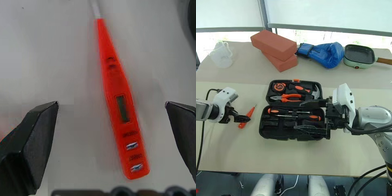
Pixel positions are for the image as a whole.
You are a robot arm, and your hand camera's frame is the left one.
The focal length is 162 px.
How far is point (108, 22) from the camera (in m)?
0.109
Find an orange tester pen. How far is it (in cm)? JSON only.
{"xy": [119, 98], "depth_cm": 10.2}
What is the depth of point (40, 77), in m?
0.104
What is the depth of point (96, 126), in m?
0.110
